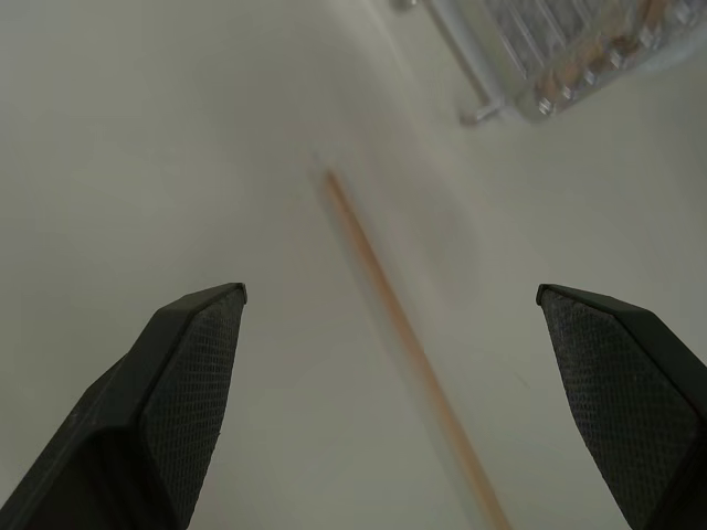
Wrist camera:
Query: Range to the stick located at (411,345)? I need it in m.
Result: 0.166 metres or so.
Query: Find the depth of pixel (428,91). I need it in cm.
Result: The camera is 18.0 centimetres from pixel (428,91).
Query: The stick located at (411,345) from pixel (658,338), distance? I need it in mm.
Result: Close to 102 millimetres.
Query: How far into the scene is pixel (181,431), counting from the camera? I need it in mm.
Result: 67 millimetres.
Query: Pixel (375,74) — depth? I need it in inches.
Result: Pixel (375,74) sits about 6.9 inches away.
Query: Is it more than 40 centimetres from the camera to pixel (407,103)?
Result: No.
